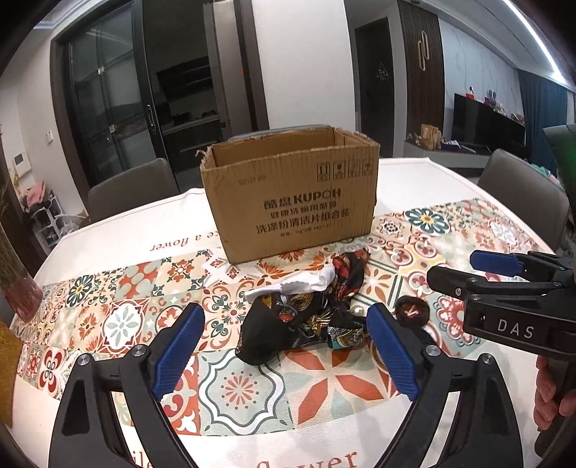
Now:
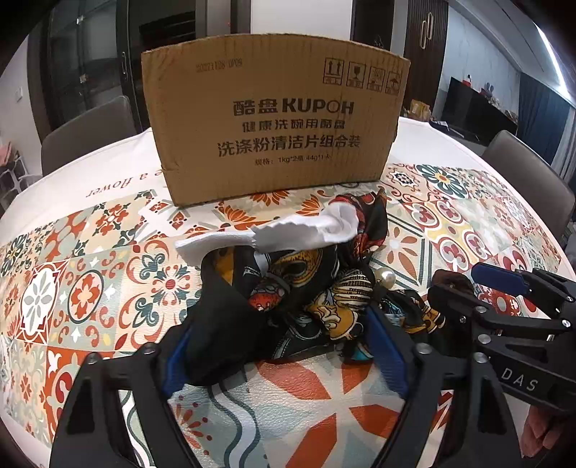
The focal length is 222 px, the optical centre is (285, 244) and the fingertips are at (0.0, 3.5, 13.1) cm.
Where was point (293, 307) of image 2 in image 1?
[300, 321]
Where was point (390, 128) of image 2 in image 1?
[370, 198]
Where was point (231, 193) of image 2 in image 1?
[266, 254]
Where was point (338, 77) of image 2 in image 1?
[327, 175]
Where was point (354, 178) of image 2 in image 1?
[349, 235]
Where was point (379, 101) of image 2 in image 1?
[358, 182]
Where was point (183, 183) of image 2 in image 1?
[235, 249]
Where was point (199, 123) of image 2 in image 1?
[243, 215]
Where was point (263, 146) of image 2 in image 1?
[285, 225]
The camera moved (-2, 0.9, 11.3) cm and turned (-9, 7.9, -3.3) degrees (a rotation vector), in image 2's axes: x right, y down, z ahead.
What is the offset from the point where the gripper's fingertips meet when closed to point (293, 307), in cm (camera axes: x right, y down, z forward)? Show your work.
In image 1: (300, 321)
Lens distortion: too large to triangulate
Depth ≈ 10.1 cm
Right of the camera = (x - centre x) × depth / focal length = (293 - 285) × 10.1 / 222 = 0.4 cm
Down from the camera = (y - centre y) × depth / focal length = (307 - 244) × 10.1 / 222 = 2.9 cm
Offset = (right, down, depth) - fingertips = (0.4, 2.9, 10.1) - (0.0, 3.5, 13.1) = (0.4, -0.6, -3.0) cm
Between the fingers? maybe
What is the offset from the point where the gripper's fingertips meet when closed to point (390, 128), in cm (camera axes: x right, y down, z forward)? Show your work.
In image 1: (370, 198)
Lens distortion: too large to triangulate
Depth ≈ 18.2 cm
Right of the camera ≈ 10.5 cm
Down from the camera ≈ -11.6 cm
Offset = (right, down, depth) - fingertips = (10.5, -11.6, 18.2) - (0.0, 3.5, 13.1) = (10.5, -15.1, 5.1) cm
Between the fingers? no
